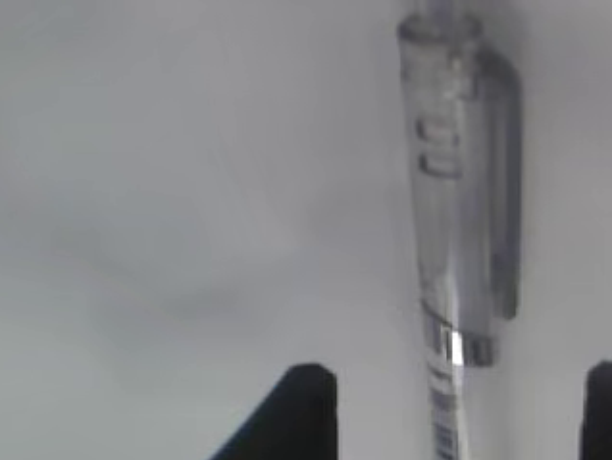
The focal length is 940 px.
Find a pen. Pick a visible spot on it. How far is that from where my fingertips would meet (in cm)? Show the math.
Where the fingertips would meet: at (462, 434), depth ≈ 12.0 cm
Pen: at (462, 391), depth ≈ 14.3 cm
Ahead = object depth − fingertip depth = 14.3 − 12.0 = 2.3 cm
Right of the fingertips ≈ 0.1 cm
Down from the fingertips ≈ 0.0 cm
Total distance = √(ahead² + right² + down²) = √(2.3² + 0.1² + 0.0²) = 2.3 cm
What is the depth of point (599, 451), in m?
0.107
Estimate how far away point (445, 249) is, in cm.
13.1
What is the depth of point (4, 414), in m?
0.147
